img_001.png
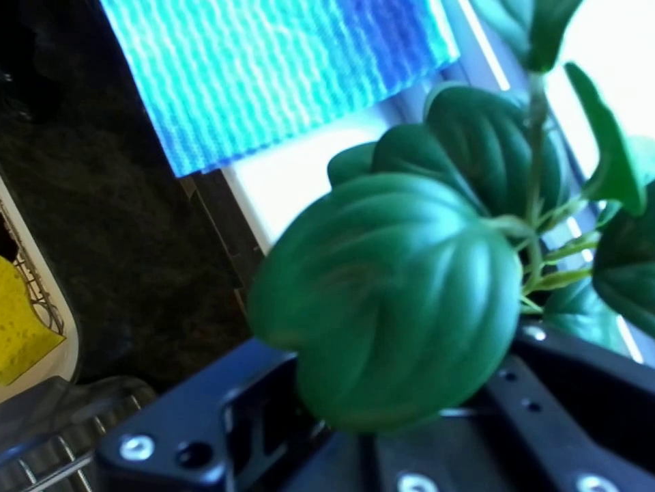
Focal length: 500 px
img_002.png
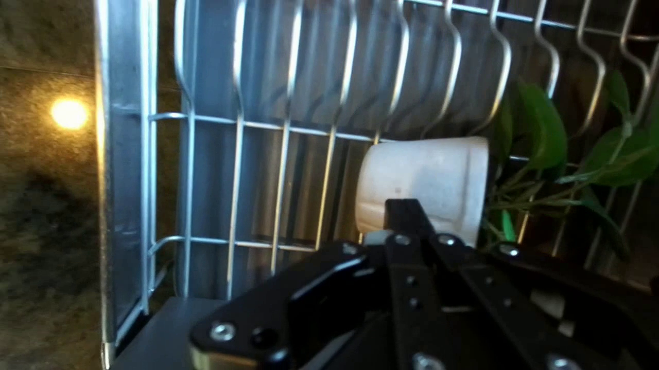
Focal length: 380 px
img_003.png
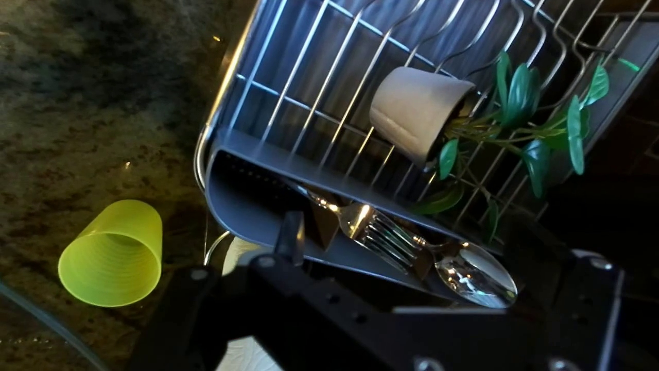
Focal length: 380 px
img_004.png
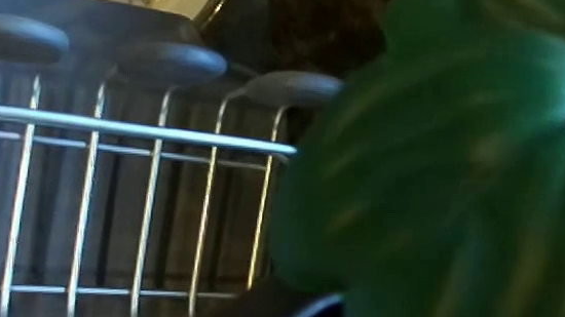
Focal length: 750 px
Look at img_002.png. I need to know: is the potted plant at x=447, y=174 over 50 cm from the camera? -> Nope
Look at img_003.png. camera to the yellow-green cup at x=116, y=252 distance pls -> It's about 36.9 cm away.
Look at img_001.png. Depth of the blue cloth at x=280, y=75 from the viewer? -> 22.7 cm from the camera.
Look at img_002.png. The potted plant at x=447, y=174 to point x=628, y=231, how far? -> 15.2 cm or so.
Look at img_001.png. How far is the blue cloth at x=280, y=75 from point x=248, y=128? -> Just about 2.9 cm.
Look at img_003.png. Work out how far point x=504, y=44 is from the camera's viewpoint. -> It's about 36.7 cm away.
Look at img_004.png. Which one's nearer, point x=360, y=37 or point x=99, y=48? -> Point x=99, y=48, by the look of it.
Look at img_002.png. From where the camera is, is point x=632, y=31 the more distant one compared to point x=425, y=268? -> Yep
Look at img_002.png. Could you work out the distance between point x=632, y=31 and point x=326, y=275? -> It's about 27.7 cm.
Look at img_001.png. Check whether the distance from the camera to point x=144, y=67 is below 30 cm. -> Yep
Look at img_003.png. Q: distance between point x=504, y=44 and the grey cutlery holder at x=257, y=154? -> Roughly 27.0 cm.
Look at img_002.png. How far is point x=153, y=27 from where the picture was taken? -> Somewhere near 21.0 cm.
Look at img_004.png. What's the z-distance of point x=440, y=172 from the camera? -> It's roughly 9.3 cm from the lens.
